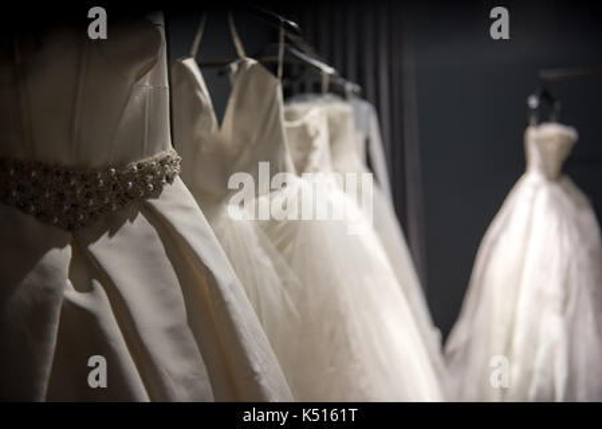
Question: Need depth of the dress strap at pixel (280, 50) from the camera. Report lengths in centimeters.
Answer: approximately 256.9 cm

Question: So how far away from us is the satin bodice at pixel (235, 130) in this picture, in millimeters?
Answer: approximately 2502 mm

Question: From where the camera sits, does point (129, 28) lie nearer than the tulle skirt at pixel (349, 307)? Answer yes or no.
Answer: yes

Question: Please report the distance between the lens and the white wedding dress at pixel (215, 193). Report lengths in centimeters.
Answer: approximately 243.7 cm

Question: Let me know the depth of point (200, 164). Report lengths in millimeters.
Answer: approximately 2425 mm

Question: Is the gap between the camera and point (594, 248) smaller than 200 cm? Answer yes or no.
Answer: no

